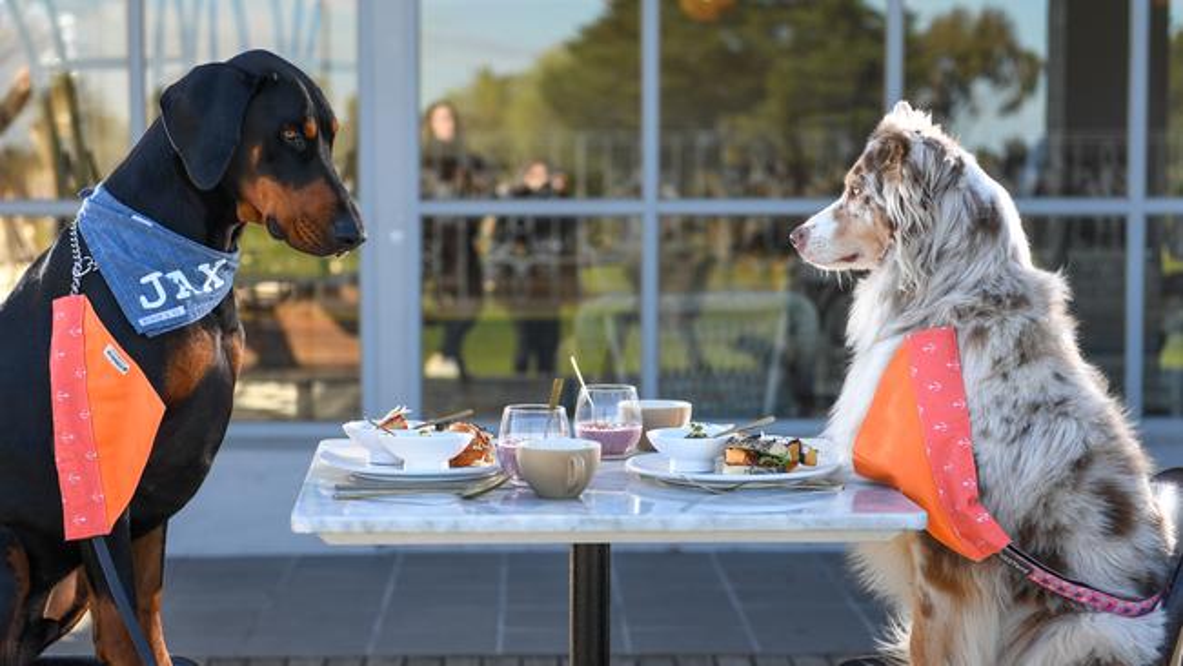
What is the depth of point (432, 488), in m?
2.508
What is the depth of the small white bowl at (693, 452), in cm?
260.4
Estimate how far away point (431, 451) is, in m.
2.545
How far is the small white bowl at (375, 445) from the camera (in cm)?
267.1
